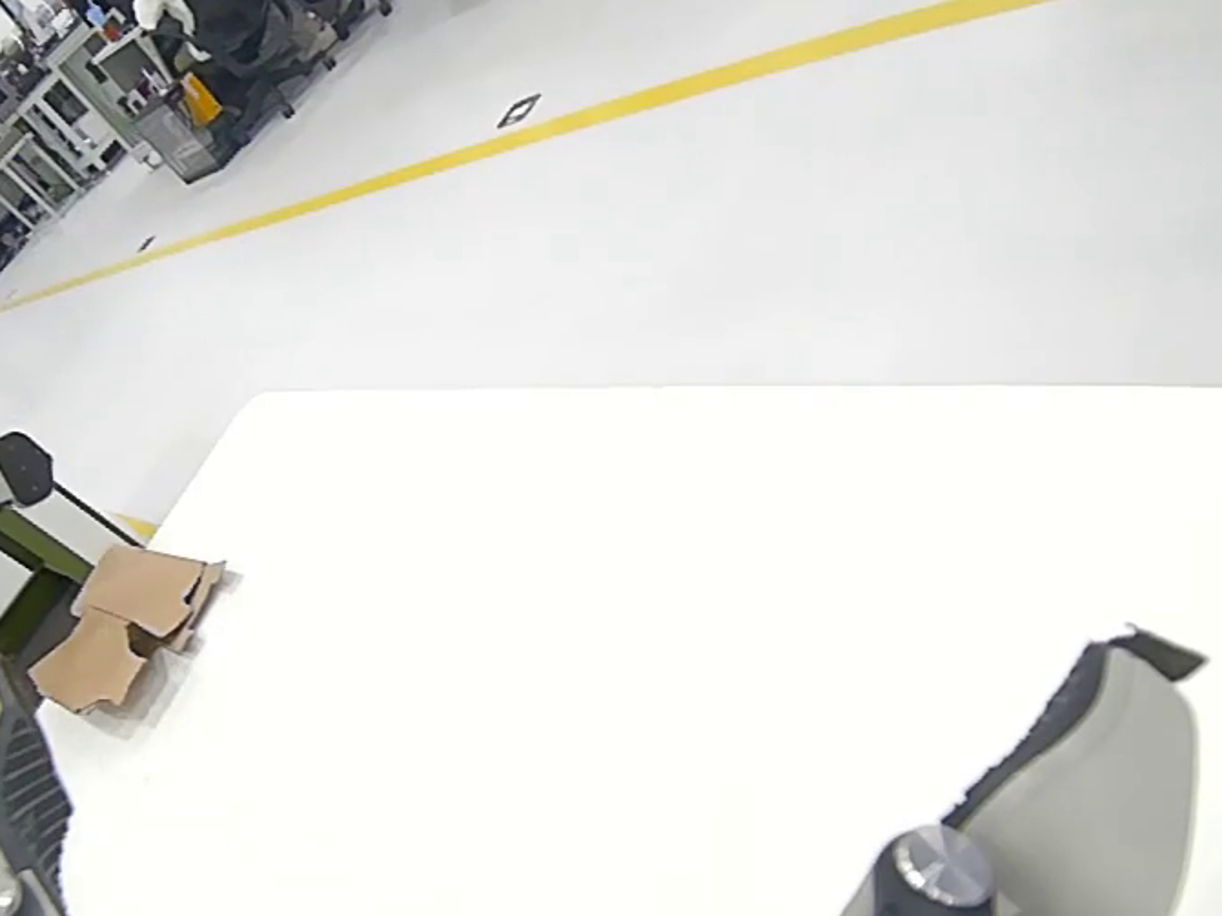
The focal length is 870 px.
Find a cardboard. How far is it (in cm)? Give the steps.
Position in the image: (144, 598)
Opposite edges: (77, 711), (171, 555)
Span in pixels = sqrt((171 - 77)^2 + (711 - 555)^2) = 182 px
True span: about 14.2 cm
Distance from the camera = focal length * true span / span in pixels = 870 * 14.2 / 182 = 67.9 cm
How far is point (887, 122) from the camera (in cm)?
156.8
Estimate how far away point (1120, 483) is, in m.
0.33
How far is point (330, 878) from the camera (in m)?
0.46
